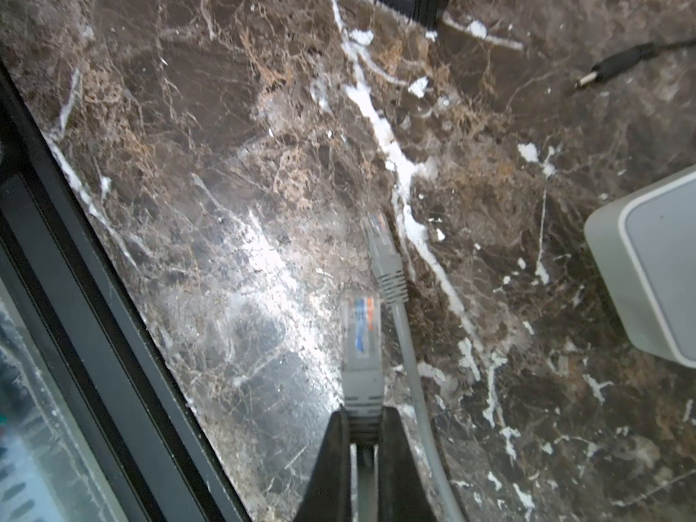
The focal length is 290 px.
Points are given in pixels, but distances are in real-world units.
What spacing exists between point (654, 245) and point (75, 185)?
0.953ft

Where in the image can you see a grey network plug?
[360, 349]

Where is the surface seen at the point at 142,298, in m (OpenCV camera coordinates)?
(-0.114, 0.019, 0.171)

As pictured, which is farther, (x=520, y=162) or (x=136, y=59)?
(x=136, y=59)

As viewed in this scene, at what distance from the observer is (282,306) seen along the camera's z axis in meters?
0.158

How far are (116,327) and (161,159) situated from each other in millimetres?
92

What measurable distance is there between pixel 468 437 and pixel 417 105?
0.523ft

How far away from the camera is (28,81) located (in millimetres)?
182

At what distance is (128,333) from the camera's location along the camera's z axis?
170mm

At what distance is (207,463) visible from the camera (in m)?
0.163

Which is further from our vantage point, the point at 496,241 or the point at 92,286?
the point at 92,286

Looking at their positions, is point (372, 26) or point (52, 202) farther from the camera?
point (52, 202)

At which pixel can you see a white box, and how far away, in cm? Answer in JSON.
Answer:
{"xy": [693, 262], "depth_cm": 10.9}

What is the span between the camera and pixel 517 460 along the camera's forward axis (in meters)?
0.140

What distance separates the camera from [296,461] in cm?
15.7

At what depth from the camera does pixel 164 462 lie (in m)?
0.167

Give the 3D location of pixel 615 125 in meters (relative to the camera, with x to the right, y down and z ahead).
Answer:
(0.130, -0.062, 0.133)

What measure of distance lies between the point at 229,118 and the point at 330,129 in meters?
0.056

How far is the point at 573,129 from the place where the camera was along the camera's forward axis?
0.136 meters
